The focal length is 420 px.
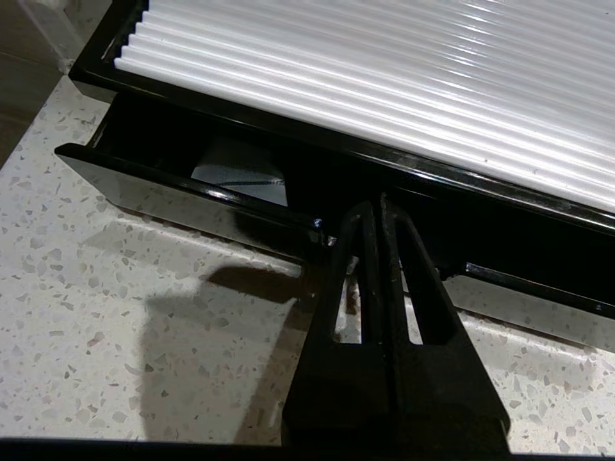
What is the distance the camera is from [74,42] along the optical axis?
0.181 meters

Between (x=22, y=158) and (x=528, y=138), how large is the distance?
0.196 metres

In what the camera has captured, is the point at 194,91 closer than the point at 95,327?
Yes

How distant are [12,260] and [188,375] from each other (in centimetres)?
8.3

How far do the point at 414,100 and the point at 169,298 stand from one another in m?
0.115

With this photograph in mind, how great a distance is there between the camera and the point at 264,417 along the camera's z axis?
0.152 meters

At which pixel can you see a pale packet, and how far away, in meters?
[240,174], 0.151 meters

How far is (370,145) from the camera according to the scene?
119 millimetres

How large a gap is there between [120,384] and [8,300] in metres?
0.055

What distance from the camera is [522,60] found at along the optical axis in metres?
0.130

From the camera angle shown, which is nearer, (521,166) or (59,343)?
(521,166)

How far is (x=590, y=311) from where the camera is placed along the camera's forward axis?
115mm

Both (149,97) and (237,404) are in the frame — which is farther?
(237,404)

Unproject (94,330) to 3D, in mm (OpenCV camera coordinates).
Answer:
(-79, 38, 163)

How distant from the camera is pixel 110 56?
0.126m

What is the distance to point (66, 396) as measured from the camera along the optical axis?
6.16 inches

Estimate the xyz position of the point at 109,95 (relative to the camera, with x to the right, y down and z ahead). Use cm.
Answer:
(-5.7, -3.9, 12.6)

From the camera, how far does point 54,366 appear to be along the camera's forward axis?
0.159 metres
